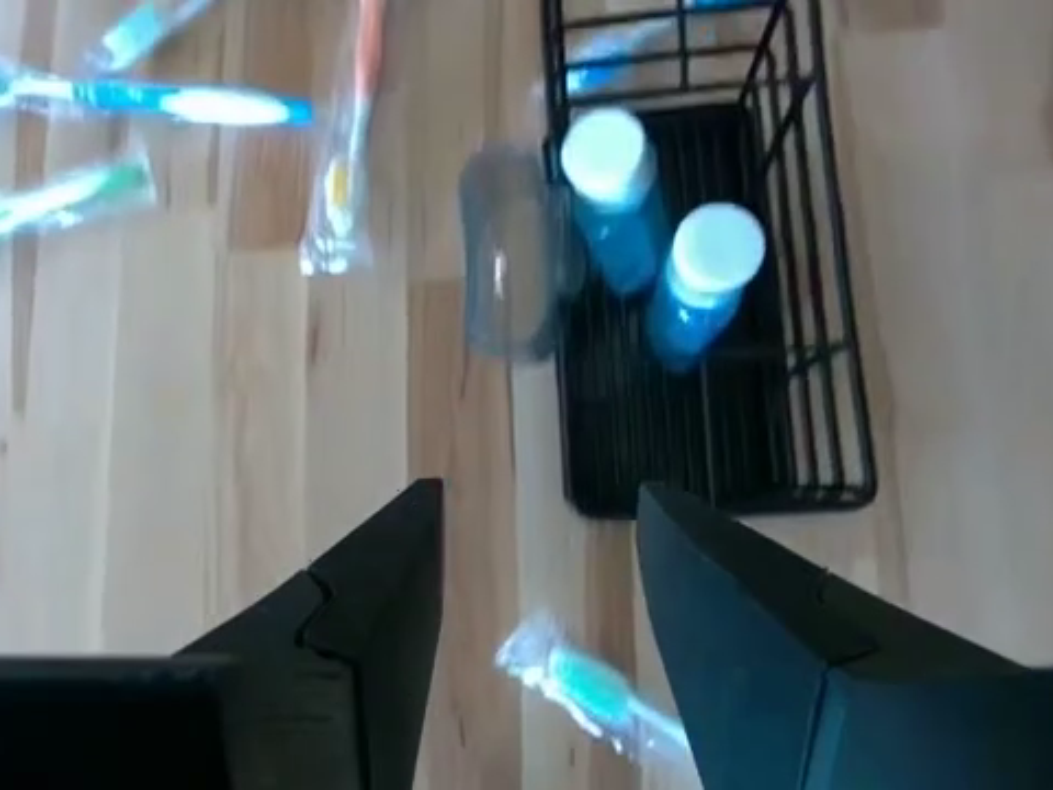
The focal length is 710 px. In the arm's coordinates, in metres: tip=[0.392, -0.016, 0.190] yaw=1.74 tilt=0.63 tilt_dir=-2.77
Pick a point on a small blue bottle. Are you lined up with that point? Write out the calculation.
Small blue bottle: pixel (720, 240)
Where the gripper would land, going straight down: (570, 568)
Gap right in the picture ≈ 0.043 m
Gap up in the picture ≈ 0.076 m
Picture right, in the arm's axes = (cos(yaw), sin(yaw)) = (cos(1.74), sin(1.74)) = (-0.168, 0.986)
Picture up, in the arm's axes = (-sin(yaw), cos(yaw)) = (-0.986, -0.168)
Move = gap right × picture right + gap up × picture up = 0.043 × (-0.168, 0.986) + 0.076 × (-0.986, -0.168) = (-0.082, 0.030) m
New position = tip + move = (0.392, -0.016) + (-0.082, 0.030) = (0.310, 0.014) m
Length of the move = √((-0.082)² + 0.030²) = 0.087 m
Lined up (within 0.02 m)? 0.087 ≥ 0.02, so no
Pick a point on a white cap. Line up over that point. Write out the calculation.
White cap: pixel (608, 156)
Where the gripper would land, going straight down: (570, 568)
Gap right in the picture ≈ 0.017 m
Gap up in the picture ≈ 0.102 m
Picture right, in the arm's axes = (cos(yaw), sin(yaw)) = (cos(1.74), sin(1.74)) = (-0.168, 0.986)
Picture up, in the arm's axes = (-sin(yaw), cos(yaw)) = (-0.986, -0.168)
Move = gap right × picture right + gap up × picture up = 0.017 × (-0.168, 0.986) + 0.102 × (-0.986, -0.168) = (-0.103, 0.000) m
New position = tip + move = (0.392, -0.016) + (-0.103, 0.000) = (0.289, -0.016) m
Length of the move = √((-0.103)² + 0.000²) = 0.103 m
Lined up already (within 0.02 m)? 0.103 ≥ 0.02, so no
